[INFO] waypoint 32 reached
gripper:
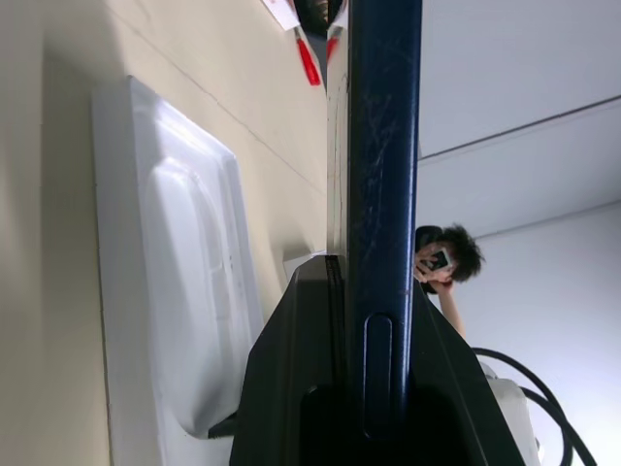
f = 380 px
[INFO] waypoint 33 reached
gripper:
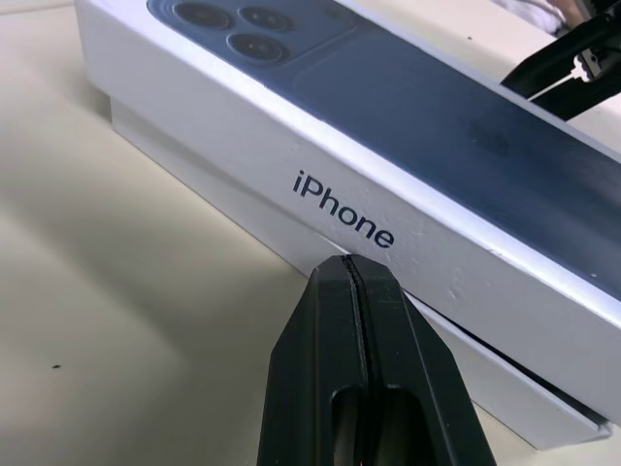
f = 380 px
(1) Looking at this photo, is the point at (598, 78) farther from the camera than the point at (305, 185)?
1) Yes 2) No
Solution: 1)
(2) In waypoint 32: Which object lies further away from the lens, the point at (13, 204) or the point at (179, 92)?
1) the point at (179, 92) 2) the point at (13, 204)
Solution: 1)
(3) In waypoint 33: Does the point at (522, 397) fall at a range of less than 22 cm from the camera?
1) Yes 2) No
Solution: 1)
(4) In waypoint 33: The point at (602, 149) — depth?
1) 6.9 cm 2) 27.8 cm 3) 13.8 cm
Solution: 3)
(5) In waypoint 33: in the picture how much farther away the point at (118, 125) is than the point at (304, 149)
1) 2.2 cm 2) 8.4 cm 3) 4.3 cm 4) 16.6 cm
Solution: 3)
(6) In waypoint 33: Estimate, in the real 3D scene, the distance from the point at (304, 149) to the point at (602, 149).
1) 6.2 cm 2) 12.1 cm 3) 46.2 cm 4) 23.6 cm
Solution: 2)
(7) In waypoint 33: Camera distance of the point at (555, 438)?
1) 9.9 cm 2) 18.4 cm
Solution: 1)
